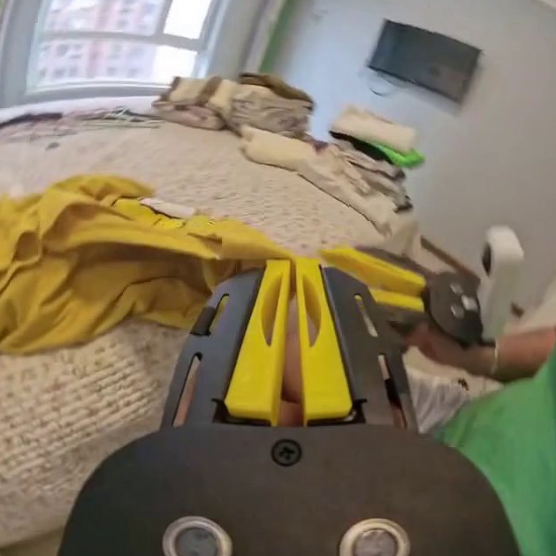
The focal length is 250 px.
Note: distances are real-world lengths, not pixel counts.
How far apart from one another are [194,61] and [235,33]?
2.225ft

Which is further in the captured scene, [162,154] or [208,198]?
[162,154]

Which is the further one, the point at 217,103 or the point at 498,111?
the point at 498,111

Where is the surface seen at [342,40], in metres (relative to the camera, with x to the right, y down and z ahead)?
(0.730, -2.852, 2.065)

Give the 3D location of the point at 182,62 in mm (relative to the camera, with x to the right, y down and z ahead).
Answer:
(-1324, -2753, 2353)

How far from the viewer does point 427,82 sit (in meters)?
1.721

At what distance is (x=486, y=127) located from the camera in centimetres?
158.4

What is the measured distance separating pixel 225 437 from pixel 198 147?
42.03 inches

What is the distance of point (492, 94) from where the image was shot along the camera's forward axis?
1.379 m

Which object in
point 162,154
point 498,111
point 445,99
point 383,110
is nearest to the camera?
point 162,154

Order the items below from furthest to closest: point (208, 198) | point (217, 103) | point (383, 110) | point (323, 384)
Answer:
point (383, 110), point (217, 103), point (208, 198), point (323, 384)

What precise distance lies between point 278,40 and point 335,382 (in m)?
4.043

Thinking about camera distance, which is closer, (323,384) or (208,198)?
(323,384)

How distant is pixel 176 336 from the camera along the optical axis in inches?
12.65

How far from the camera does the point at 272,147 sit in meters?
0.915

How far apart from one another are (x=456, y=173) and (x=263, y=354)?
2.849 meters

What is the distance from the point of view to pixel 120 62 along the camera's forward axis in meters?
1.854

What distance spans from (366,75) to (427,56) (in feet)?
2.478

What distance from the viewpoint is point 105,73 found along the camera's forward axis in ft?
6.010

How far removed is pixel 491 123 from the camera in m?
1.534

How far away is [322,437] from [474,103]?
2.960 meters

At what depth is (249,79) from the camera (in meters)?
0.990

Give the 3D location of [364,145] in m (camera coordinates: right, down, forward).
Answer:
(0.360, -0.553, 0.907)
